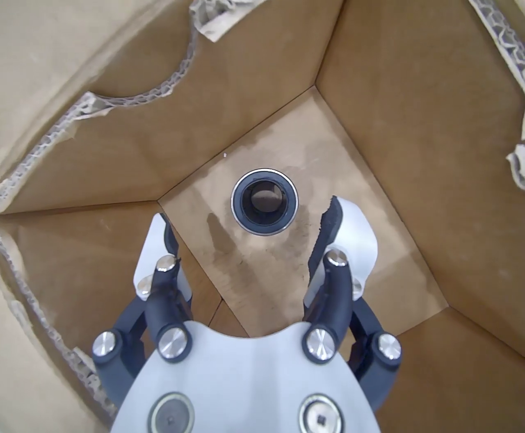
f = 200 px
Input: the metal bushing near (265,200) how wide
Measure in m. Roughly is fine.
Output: 0.05 m
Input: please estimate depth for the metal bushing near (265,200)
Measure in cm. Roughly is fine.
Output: 16 cm
